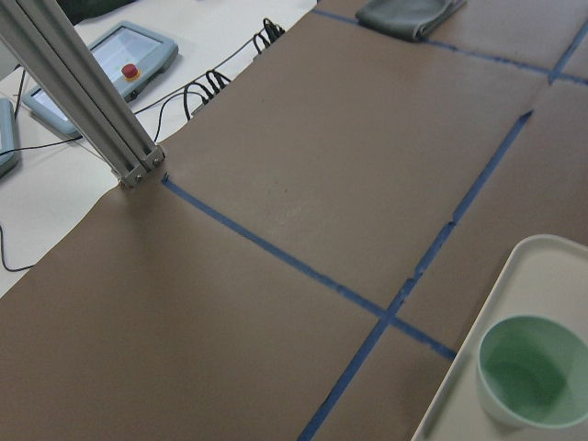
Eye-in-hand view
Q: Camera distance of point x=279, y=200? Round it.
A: I'd estimate 53 cm.
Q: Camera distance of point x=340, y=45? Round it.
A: I'd estimate 71 cm.
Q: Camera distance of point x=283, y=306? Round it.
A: I'd estimate 45 cm.
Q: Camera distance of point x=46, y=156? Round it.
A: I'd estimate 85 cm.
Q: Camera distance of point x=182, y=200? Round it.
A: I'd estimate 56 cm.
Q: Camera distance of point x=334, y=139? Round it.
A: I'd estimate 58 cm.
